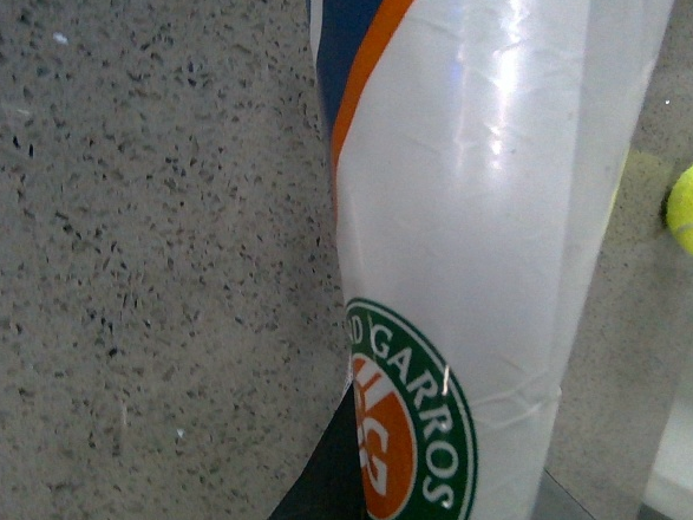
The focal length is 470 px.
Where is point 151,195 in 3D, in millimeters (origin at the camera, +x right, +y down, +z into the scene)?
(-52, -17, 126)

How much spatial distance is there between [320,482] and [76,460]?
0.319 feet

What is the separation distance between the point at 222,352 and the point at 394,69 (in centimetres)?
10.9

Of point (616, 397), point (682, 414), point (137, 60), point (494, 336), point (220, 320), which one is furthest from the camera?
point (682, 414)

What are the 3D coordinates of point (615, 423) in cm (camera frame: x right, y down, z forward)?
(18.4, 11.2, 31.4)

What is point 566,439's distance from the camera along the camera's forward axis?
0.914 feet

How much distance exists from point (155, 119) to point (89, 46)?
2.1 centimetres

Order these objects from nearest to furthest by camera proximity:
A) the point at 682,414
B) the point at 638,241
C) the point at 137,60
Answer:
1. the point at 137,60
2. the point at 638,241
3. the point at 682,414

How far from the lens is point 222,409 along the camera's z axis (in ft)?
0.487

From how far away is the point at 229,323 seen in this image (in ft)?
0.475

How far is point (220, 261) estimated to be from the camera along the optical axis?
14.0 cm

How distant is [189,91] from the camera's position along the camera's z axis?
127mm

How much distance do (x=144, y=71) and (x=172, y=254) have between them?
0.048 meters

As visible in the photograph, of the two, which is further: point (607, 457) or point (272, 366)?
point (607, 457)

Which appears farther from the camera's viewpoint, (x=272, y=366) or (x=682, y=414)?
(x=682, y=414)

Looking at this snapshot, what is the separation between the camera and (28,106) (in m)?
0.109

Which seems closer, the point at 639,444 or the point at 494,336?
the point at 494,336

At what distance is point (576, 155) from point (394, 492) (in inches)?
1.97

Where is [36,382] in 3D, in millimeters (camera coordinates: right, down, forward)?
(-78, 31, 119)

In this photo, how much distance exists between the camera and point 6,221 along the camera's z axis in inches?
4.33

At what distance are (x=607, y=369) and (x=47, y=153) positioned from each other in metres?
0.312

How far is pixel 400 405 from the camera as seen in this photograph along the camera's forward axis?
0.060 m

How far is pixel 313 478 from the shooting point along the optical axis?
0.212 feet
